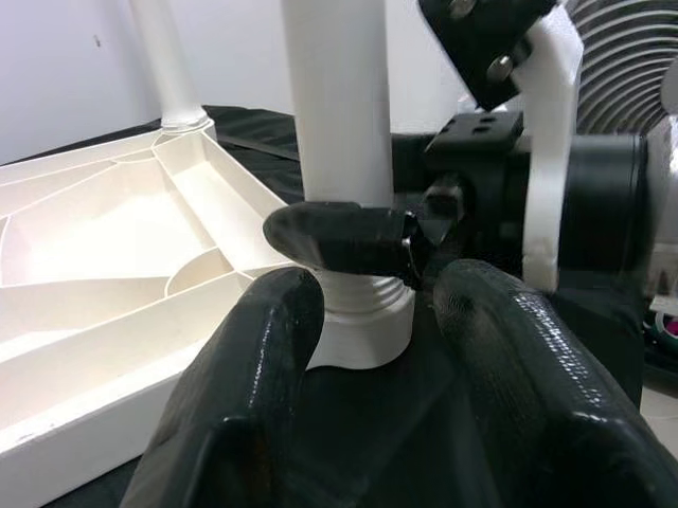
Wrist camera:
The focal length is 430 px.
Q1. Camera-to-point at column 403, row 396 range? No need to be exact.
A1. That's 19 cm.

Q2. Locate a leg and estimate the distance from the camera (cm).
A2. column 339, row 106, 15 cm

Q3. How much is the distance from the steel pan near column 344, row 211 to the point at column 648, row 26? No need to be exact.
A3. I don't see a steel pan.

